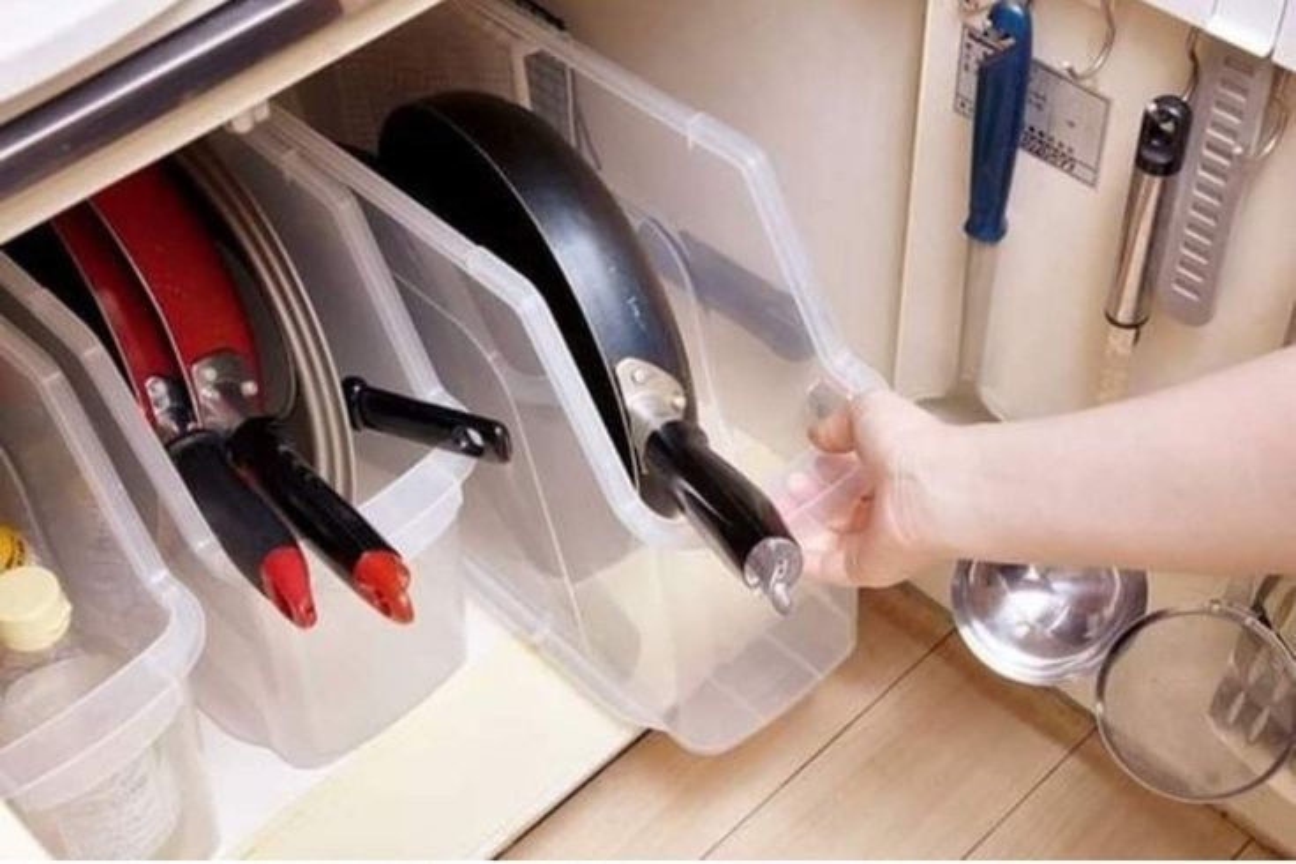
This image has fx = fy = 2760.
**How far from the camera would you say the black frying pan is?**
1.67 m

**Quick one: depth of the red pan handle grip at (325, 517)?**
1.54 m

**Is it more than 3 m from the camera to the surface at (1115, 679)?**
nope

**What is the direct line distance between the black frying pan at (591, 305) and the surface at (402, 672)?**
0.31 m

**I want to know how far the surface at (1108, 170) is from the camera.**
1.59 m

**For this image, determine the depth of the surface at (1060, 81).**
1.58 m

